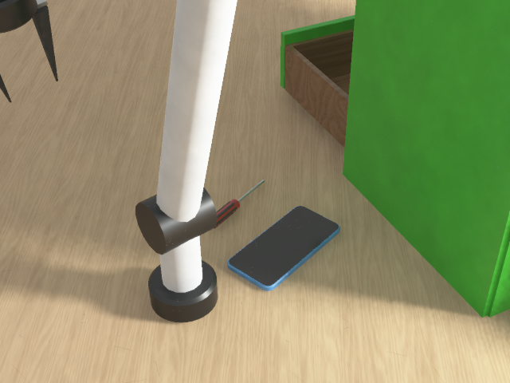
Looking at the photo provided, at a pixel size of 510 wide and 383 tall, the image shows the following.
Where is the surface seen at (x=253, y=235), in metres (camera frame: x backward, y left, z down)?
(-0.955, 0.002, 0.056)

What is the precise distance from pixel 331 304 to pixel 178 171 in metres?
0.270

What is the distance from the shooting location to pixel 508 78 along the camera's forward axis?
693 millimetres

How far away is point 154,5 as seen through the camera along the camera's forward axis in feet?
4.943

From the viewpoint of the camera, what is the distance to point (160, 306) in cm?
83.0

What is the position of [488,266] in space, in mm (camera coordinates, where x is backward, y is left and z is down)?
(-803, -251, 81)

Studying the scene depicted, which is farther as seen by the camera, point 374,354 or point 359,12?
point 359,12

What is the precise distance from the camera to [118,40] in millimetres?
1387

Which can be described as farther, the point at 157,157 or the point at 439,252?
the point at 157,157

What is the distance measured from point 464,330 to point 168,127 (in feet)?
1.336

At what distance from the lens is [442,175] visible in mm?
833

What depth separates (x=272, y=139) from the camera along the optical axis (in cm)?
112.6

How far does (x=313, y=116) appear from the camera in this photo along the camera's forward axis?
3.752 feet

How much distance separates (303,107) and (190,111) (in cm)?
55.0

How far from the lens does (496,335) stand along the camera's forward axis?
0.821 meters

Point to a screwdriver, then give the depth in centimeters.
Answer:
(233, 206), 98.1 centimeters

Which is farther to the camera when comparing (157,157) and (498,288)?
(157,157)

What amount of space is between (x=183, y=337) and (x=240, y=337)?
0.062m
